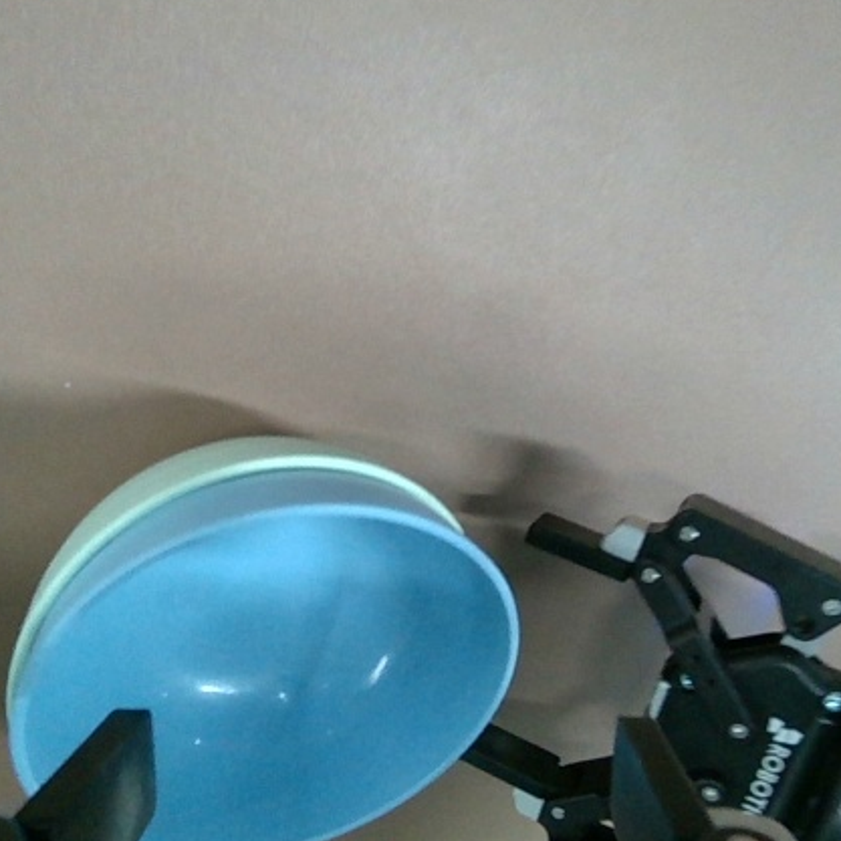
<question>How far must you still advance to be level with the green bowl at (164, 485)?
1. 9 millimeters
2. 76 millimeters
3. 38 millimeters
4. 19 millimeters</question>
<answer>3</answer>
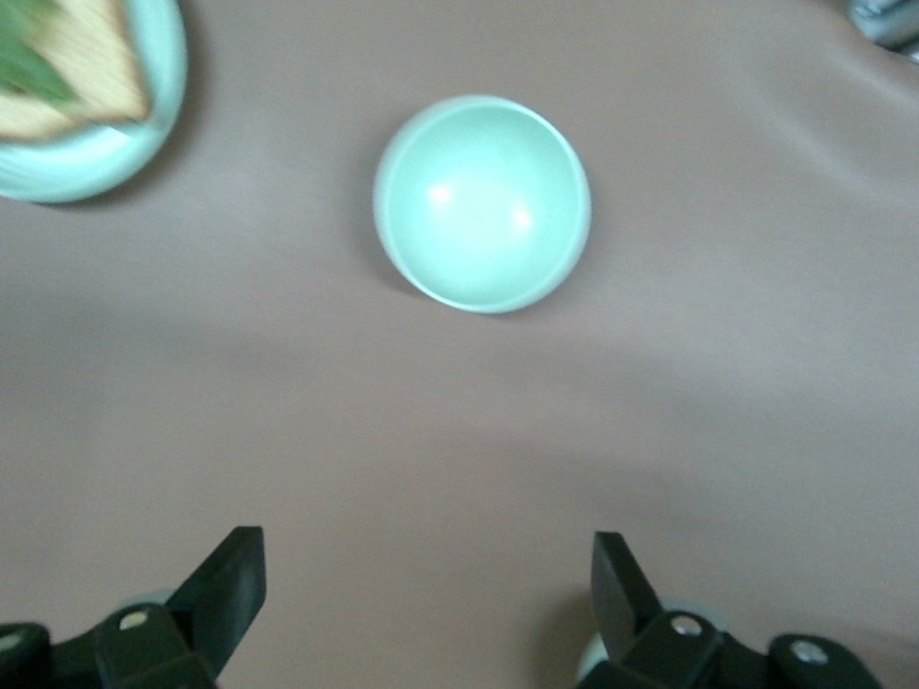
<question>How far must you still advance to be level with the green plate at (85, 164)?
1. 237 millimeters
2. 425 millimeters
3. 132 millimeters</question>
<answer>1</answer>
